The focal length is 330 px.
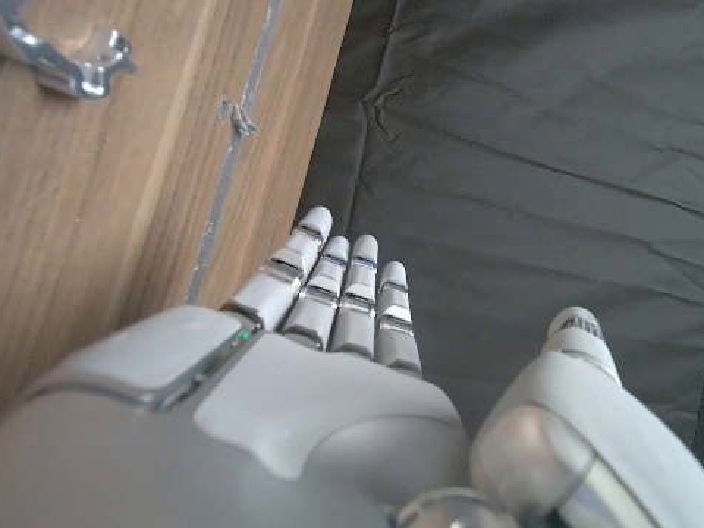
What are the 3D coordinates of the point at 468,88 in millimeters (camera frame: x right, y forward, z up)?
(208, 561, 285)

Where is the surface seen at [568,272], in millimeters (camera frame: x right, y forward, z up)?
(397, 547, -14)

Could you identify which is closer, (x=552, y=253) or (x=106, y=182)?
(x=106, y=182)

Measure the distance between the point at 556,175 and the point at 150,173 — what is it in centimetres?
61.2

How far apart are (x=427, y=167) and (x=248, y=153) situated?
0.335m

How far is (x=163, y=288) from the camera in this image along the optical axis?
0.754 ft

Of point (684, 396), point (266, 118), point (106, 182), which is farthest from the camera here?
point (684, 396)

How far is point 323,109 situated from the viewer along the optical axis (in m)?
0.546

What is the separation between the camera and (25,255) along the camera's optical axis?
0.454ft

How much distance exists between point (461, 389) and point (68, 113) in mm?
555

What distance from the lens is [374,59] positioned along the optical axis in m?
0.559

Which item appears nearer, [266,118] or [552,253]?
[266,118]

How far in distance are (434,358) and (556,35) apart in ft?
1.936

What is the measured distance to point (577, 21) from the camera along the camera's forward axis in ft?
1.874

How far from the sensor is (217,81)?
0.232 metres

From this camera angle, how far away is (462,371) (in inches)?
21.18

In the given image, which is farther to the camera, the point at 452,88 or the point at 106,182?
the point at 452,88

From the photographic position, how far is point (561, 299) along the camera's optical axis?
1.786 ft

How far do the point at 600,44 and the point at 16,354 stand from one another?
843 mm

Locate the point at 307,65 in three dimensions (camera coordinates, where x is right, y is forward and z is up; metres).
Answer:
(-0.050, 0.412, 0.221)

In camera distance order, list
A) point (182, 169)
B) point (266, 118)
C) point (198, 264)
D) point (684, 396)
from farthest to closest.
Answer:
point (684, 396) → point (266, 118) → point (198, 264) → point (182, 169)

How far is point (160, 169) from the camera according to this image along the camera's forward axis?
199 mm

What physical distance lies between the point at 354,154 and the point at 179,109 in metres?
0.372
